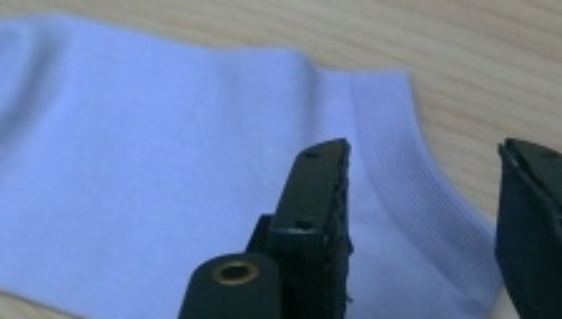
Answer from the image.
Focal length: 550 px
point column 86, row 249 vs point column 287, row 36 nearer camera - point column 86, row 249
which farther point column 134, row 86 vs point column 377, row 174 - point column 134, row 86
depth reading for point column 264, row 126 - 15.6 cm
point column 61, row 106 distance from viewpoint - 17.1 cm
